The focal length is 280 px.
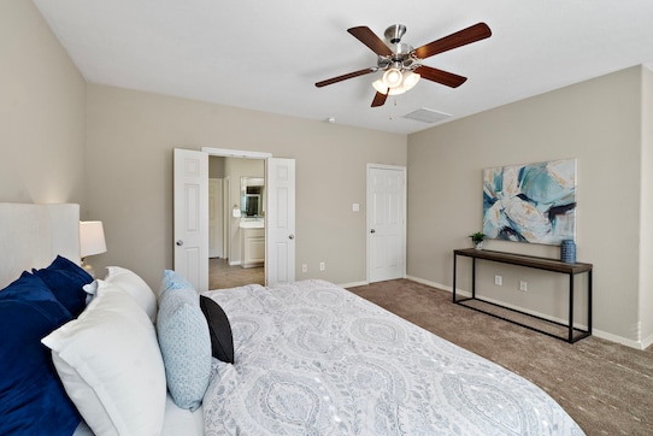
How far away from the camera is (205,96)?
10.9 ft

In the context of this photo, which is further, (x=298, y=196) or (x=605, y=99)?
(x=298, y=196)

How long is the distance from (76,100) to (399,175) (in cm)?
454

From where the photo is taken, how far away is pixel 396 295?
4.28 metres

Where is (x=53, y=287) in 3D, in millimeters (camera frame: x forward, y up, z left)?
(1165, -296, 1178)

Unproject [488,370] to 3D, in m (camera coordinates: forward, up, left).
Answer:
(1.36, -0.68, -0.72)

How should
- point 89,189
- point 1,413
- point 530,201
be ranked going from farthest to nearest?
point 530,201 → point 89,189 → point 1,413

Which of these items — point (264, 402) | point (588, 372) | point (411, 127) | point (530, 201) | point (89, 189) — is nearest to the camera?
point (264, 402)

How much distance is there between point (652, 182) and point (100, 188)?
5671 millimetres

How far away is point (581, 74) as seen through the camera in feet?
9.69

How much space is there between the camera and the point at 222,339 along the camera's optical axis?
1340mm

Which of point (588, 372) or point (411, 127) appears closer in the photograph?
point (588, 372)

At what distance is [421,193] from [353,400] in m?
4.31

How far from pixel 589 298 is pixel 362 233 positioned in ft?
9.05

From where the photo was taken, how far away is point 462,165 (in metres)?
4.33

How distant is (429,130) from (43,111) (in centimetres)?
477

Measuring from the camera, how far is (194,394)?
43.3 inches

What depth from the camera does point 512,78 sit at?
302 cm

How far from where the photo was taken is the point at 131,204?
10.3ft

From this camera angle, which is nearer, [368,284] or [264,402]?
[264,402]

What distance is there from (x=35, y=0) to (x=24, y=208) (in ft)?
4.80

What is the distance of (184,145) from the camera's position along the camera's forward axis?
3391 mm

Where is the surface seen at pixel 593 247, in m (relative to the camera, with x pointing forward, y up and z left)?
(3.16, -0.30, -2.75)
